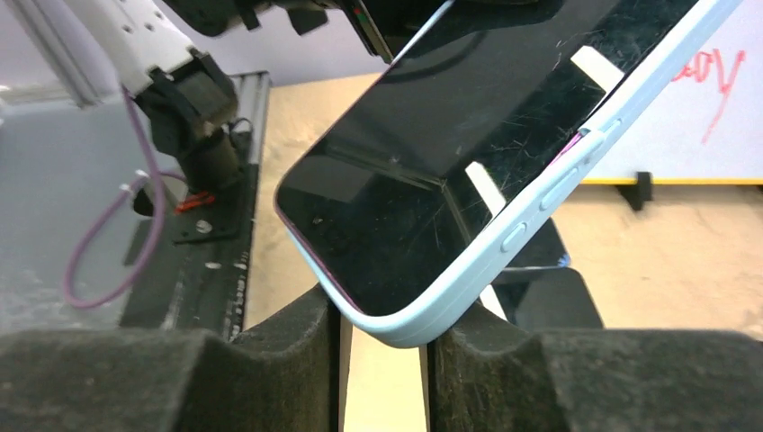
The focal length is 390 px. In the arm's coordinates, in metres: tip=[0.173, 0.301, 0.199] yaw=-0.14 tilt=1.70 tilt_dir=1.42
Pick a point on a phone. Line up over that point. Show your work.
Phone: pixel (419, 193)
Going straight down, the gripper lands at: (384, 262)
Error right in the picture: about 0.013 m
Error up in the picture: about -0.025 m (measured parallel to the ground, though from here the point appears above the landing spot)
Picture right, in the arm's axes = (cos(yaw), sin(yaw)) = (cos(-0.14), sin(-0.14)) = (0.990, -0.140)
Picture up, in the arm's axes = (-sin(yaw), cos(yaw)) = (0.140, 0.990)
Move = error right * picture right + error up * picture up = 0.013 * (0.990, -0.140) + (-0.025) * (0.140, 0.990) = (0.009, -0.027) m
Target = tip + move = (0.173, 0.301) + (0.009, -0.027) = (0.182, 0.274) m
Length of the move = sqrt(0.009^2 + (-0.027)^2) = 0.028 m
Lined up already (within 0.02 m)? 0.028 >= 0.02, so no
